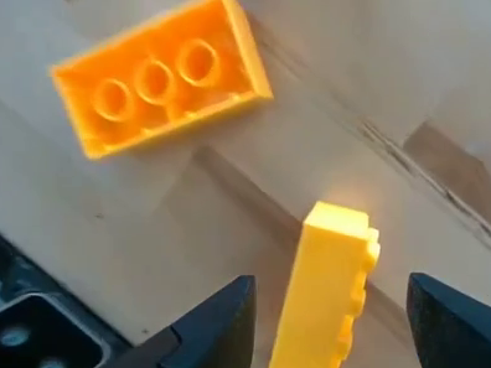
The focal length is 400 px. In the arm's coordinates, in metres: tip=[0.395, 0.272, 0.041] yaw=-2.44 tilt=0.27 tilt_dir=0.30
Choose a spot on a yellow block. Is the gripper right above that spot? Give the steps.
Yellow block: at (324, 309)
Spot straight below the gripper: (342, 275)
Offset right in the image ≈ -0.005 m
Offset up in the image ≈ -0.011 m
Image right, in the arm's axes = (cos(yaw), sin(yaw)) = (cos(-2.44), sin(-2.44)) = (-0.764, -0.645)
Image up, in the arm's axes = (-sin(yaw), cos(yaw)) = (0.645, -0.764)
Move = offset right · image right + offset up · image up = -0.005 · (-0.764, -0.645) + (-0.011) · (0.645, -0.764) = (-0.003, 0.012) m
Goal = tip + move = (0.395, 0.272) + (-0.003, 0.012) = (0.392, 0.284) m
Distance to move = √((-0.003)² + 0.012²) = 0.012 m
Lined up (within 0.02 m)? 0.012 < 0.02, so yes
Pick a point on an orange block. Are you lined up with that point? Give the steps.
Orange block: at (160, 74)
Spot straight below the gripper: (342, 275)
Offset right in the image ≈ -0.061 m
Offset up in the image ≈ 0.058 m
Image right, in the arm's axes = (cos(yaw), sin(yaw)) = (cos(-2.44), sin(-2.44)) = (-0.764, -0.645)
Image up, in the arm's axes = (-sin(yaw), cos(yaw)) = (0.645, -0.764)
Move = offset right · image right + offset up · image up = -0.061 · (-0.764, -0.645) + 0.058 · (0.645, -0.764) = (0.084, -0.005) m
Goal = tip + move = (0.395, 0.272) + (0.084, -0.005) = (0.479, 0.267) m
Distance to move = √(0.084² + (-0.005)²) = 0.084 m
Lined up (within 0.02 m)? 0.084 ≥ 0.02, so no
